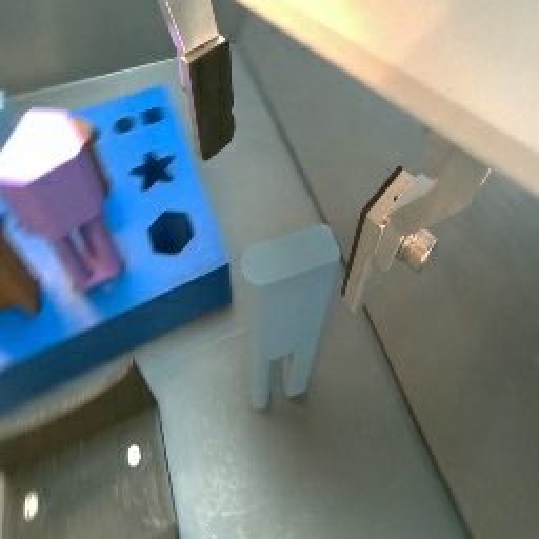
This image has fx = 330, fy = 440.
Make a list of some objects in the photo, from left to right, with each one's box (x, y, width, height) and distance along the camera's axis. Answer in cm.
- blue shape sorter board: [0, 86, 232, 325]; 31.7 cm
- purple hexagonal peg: [0, 107, 122, 184]; 20.4 cm
- dark metal tray: [0, 362, 179, 177]; 26.0 cm
- light blue plastic peg: [242, 225, 99, 183]; 17.1 cm

